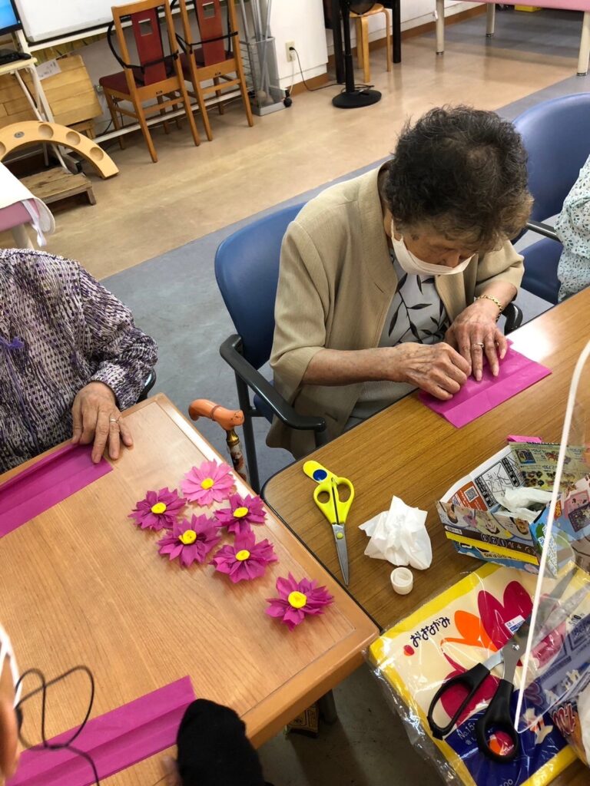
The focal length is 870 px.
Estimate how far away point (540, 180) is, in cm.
214.7
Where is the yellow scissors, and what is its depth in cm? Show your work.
Pixel: (333, 505)
Opposite edges: (316, 461), (347, 586)
Size in pixels = √((347 - 316)² + (586 - 461)²) = 129 px
Real size ≈ 19.0 cm
Distance = focal length × real size / size in pixels = 870 × 19.0 / 129 = 128.1 cm
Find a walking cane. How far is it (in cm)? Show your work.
Pixel: (226, 425)
Opposite edges: (203, 398), (249, 481)
Size in pixels = √((249 - 203)² + (481 - 398)²) = 95 px
Real size ≈ 15.1 cm
Distance = focal length × real size / size in pixels = 870 × 15.1 / 95 = 138.3 cm
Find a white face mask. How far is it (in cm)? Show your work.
Pixel: (419, 264)
Opposite edges: (393, 250), (461, 272)
Size in pixels = √((461 - 393)² + (272 - 250)²) = 71 px
Real size ≈ 12.0 cm
Distance = focal length × real size / size in pixels = 870 × 12.0 / 71 = 147.0 cm
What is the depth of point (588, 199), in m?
1.809
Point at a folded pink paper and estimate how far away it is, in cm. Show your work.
Pixel: (488, 389)
Opposite edges: (438, 413), (544, 365)
Size in pixels = √((544 - 438)² + (413 - 365)²) = 116 px
Real size ≈ 19.0 cm
Distance = focal length × real size / size in pixels = 870 × 19.0 / 116 = 142.5 cm
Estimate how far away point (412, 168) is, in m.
1.330
